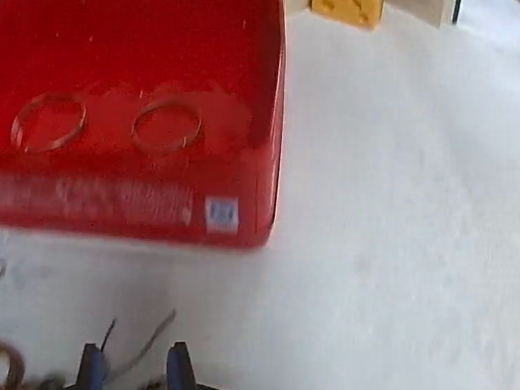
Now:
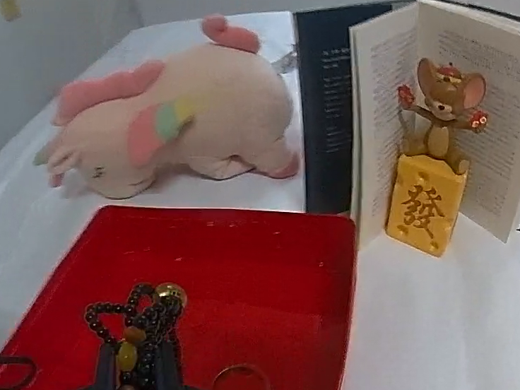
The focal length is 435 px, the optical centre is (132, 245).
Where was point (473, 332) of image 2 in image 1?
[420, 81]
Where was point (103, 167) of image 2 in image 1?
out of view
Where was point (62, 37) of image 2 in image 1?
out of view
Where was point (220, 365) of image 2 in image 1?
[142, 109]
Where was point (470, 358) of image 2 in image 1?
[422, 99]
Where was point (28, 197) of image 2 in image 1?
out of view
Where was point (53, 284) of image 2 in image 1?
out of view
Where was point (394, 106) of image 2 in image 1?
out of view
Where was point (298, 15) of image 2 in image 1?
out of view
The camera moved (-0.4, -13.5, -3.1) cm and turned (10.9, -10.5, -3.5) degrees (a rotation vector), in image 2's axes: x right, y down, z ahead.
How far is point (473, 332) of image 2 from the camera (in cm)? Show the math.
Match in image 1: (420, 81)
Lens distortion: too large to triangulate
Estimated depth ≈ 26.8 cm
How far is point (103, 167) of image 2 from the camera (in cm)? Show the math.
Match in image 1: out of view, so can't triangulate
Estimated depth ≈ 49.6 cm
